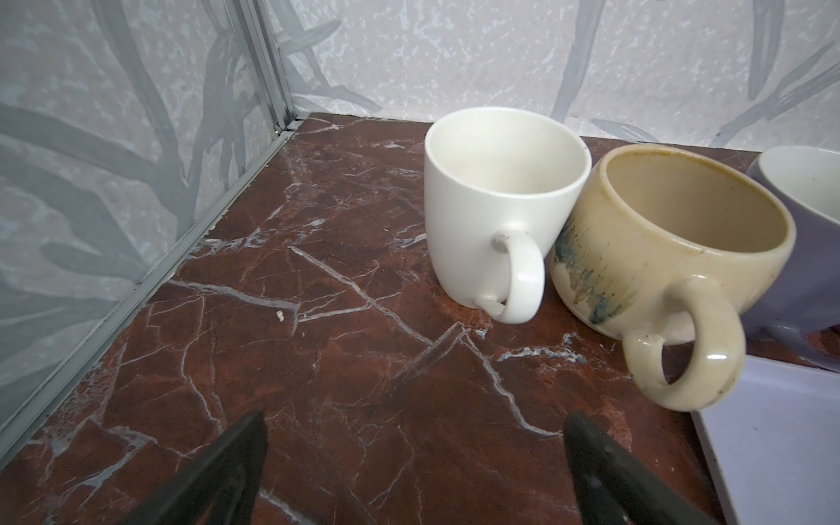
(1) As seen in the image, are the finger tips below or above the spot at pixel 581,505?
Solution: The finger tips appear above the spot at pixel 581,505 in the image.
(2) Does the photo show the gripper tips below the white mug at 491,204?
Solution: Yes.
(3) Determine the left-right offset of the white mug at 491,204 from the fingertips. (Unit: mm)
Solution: Maybe 33 mm to the right.
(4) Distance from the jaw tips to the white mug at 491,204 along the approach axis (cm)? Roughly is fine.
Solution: The white mug at 491,204 is 6 cm ahead.
